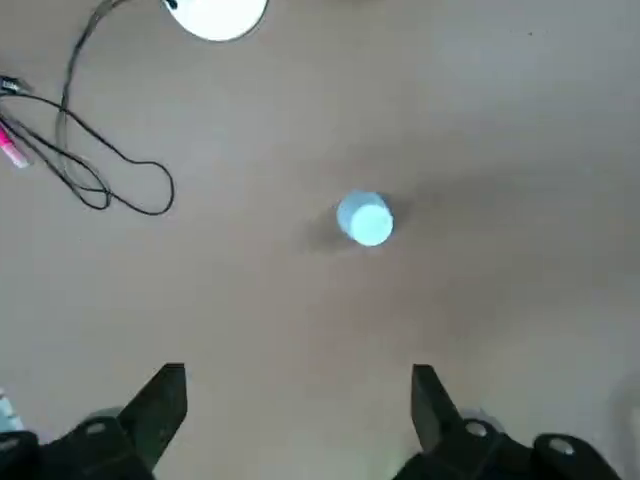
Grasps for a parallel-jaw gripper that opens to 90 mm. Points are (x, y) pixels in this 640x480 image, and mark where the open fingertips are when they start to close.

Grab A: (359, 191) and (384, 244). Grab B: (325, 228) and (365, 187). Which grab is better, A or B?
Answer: A

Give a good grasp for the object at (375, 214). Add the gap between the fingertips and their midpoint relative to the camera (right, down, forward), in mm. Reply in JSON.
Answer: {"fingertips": [[344, 238], [386, 199]], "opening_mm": 78, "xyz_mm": [60, -37, 538]}

